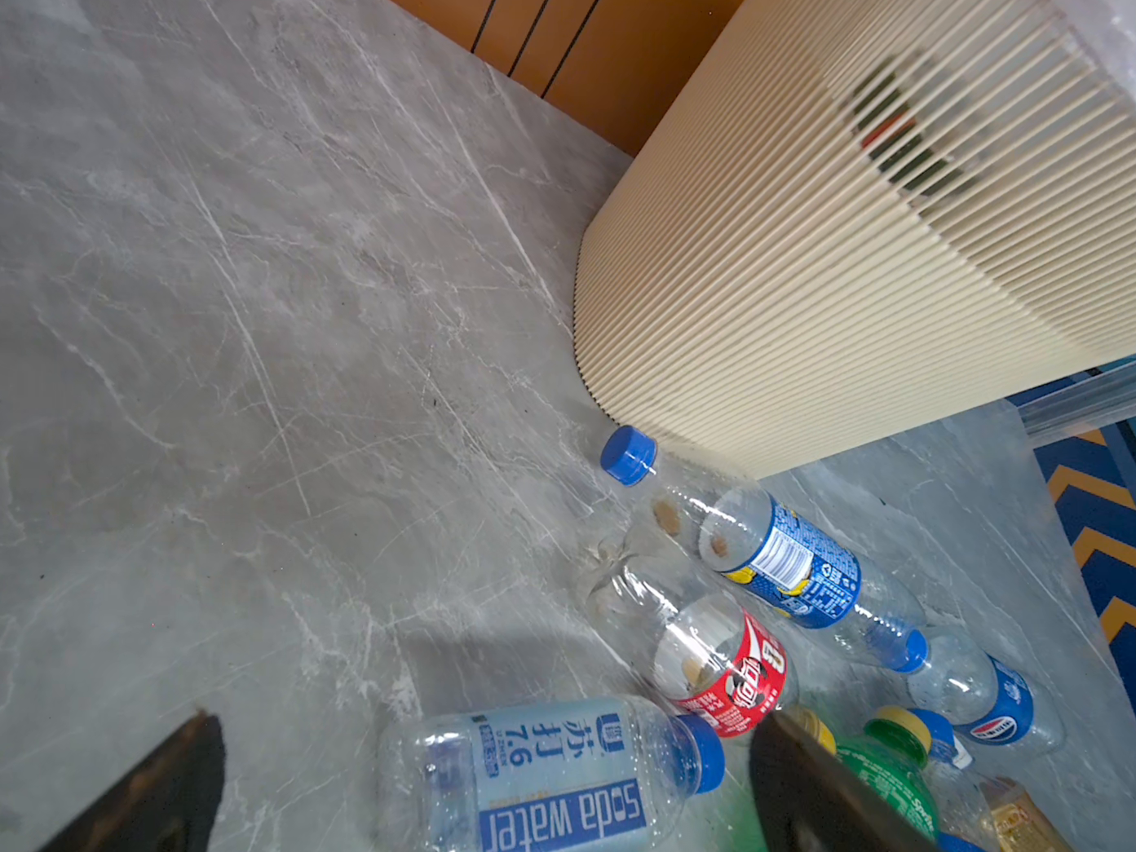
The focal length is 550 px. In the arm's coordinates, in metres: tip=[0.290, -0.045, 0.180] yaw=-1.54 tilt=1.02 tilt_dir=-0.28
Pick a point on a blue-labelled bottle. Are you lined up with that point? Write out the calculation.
Blue-labelled bottle: at (517, 794)
Where the gripper would land if lowered vertically: (301, 748)
Error right in the image ≈ 0.069 m
Error up in the image ≈ -0.015 m
Image right, in the arm's axes = (cos(yaw), sin(yaw)) = (cos(-1.54), sin(-1.54)) = (0.031, -1.000)
Image up, in the arm's axes = (-sin(yaw), cos(yaw)) = (1.000, 0.031)
Move = error right * image right + error up * image up = 0.069 * (0.031, -1.000) + (-0.015) * (1.000, 0.031) = (-0.013, -0.069) m
Target = tip + move = (0.290, -0.045) + (-0.013, -0.069) = (0.277, -0.114) m
Length of the move = sqrt((-0.013)^2 + (-0.069)^2) = 0.070 m
Lined up (within 0.02 m)? 0.070 >= 0.02, so no
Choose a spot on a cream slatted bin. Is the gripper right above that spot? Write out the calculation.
Cream slatted bin: at (903, 223)
Where the gripper would land if lowered vertically: (301, 748)
Error right in the image ≈ 0.169 m
Error up in the image ≈ 0.168 m
Image right, in the arm's axes = (cos(yaw), sin(yaw)) = (cos(-1.54), sin(-1.54)) = (0.031, -1.000)
Image up, in the arm's axes = (-sin(yaw), cos(yaw)) = (1.000, 0.031)
Move = error right * image right + error up * image up = 0.169 * (0.031, -1.000) + 0.168 * (1.000, 0.031) = (0.173, -0.164) m
Target = tip + move = (0.290, -0.045) + (0.173, -0.164) = (0.463, -0.209) m
Length of the move = sqrt(0.173^2 + (-0.164)^2) = 0.238 m
Lined up (within 0.02 m)? 0.238 >= 0.02, so no
